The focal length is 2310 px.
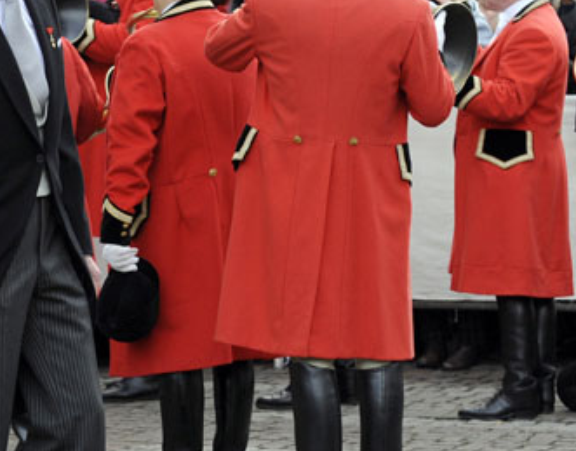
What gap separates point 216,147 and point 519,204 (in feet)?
8.90

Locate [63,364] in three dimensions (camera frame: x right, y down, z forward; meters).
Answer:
(-0.61, 0.38, 6.29)

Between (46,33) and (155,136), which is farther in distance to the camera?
(155,136)

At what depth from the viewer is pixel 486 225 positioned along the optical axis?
1078cm

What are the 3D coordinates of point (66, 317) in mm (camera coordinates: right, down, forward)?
(-604, 252, 6301)

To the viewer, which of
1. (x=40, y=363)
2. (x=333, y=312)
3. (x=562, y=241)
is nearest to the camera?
(x=40, y=363)

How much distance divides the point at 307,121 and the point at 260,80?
0.82 ft

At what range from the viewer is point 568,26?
40.6 feet

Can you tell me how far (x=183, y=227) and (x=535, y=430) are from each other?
2.70 m

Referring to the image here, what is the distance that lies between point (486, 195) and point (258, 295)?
2976 mm

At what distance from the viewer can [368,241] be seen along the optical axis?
7936 millimetres

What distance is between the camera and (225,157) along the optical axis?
8353 mm

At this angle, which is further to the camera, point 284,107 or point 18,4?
point 284,107

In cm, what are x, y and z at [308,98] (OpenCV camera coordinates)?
(7, -43, 789)

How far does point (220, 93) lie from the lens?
8359mm

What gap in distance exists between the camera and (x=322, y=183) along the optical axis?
309 inches

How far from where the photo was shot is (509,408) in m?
10.7

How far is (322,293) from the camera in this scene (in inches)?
311

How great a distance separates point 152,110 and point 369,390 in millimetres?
1255

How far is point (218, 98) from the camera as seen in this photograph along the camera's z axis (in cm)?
835

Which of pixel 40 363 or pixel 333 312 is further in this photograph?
pixel 333 312

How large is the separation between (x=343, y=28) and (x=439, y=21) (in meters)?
2.21

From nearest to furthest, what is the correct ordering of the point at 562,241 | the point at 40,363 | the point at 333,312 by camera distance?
the point at 40,363 < the point at 333,312 < the point at 562,241
